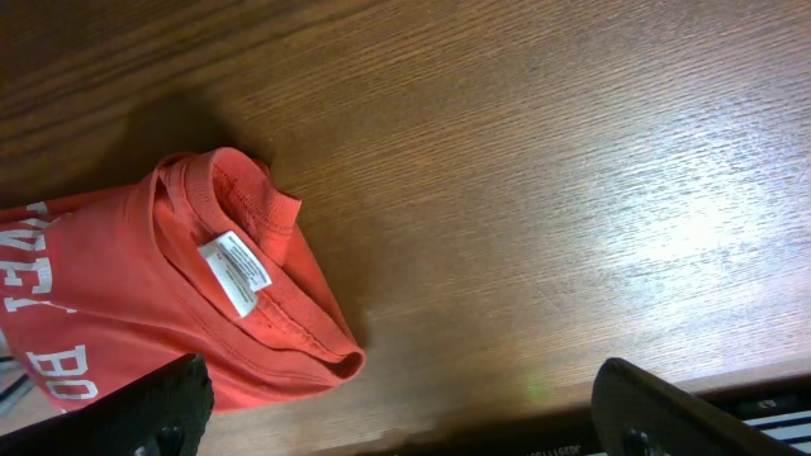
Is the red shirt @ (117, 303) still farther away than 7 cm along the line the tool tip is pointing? yep
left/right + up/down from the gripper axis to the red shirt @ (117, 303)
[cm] left 16 cm; down 7 cm
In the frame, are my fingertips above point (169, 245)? nope
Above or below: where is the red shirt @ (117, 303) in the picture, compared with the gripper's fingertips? above
